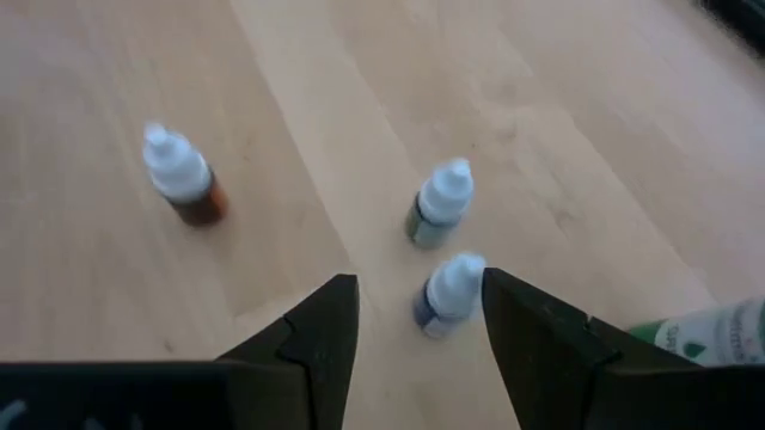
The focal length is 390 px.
From the camera's view, the space between the orange-bodied vial at x=181, y=176 and the green-bodied vial at x=436, y=204 lies on which side of the orange-bodied vial at x=181, y=176, right or left?
=> Right
Turn this picture upside down. Is the orange-bodied vial at x=181, y=176 then on the left or right of the small blue-bodied vial at x=446, y=294?
=> Right
